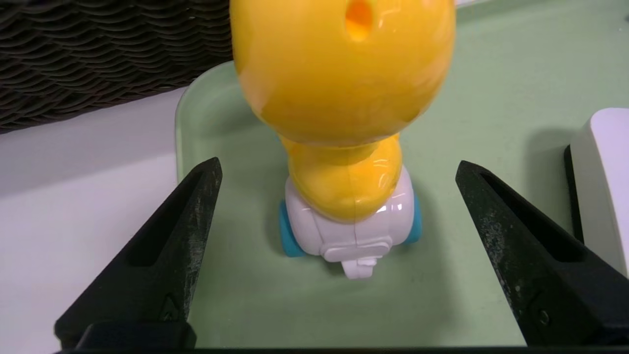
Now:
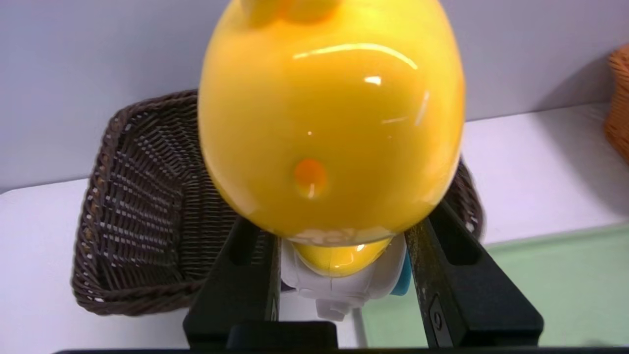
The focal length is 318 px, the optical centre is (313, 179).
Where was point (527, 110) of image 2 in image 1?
out of view
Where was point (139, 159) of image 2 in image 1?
out of view
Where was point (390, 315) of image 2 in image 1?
[227, 141]
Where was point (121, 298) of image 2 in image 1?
out of view
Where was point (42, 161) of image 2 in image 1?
out of view
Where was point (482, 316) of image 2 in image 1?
on the gripper
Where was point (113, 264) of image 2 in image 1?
out of view
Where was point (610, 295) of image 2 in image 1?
[563, 71]
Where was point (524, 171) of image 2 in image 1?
out of view
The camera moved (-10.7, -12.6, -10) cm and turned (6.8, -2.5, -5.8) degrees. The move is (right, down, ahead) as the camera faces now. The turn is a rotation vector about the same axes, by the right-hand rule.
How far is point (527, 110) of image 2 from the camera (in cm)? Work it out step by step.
Match in image 1: out of view, so can't triangulate
Depth by eye: about 40.1 cm
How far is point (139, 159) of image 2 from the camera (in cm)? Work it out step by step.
Match in image 1: out of view, so can't triangulate
Depth by eye: about 30.5 cm
